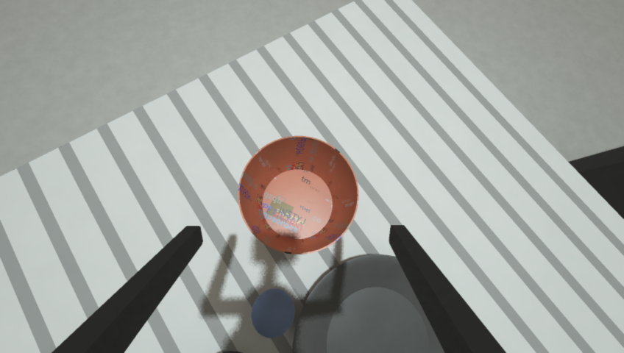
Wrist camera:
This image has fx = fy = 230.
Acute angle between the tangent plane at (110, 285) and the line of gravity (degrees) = 90
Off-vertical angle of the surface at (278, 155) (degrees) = 9
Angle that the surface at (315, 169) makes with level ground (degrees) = 74
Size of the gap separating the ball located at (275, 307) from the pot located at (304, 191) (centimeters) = 4.4
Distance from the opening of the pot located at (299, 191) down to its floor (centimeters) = 7.1
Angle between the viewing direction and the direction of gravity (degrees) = 16
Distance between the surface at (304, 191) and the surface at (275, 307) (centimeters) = 12.7
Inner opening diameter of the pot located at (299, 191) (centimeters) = 10.8
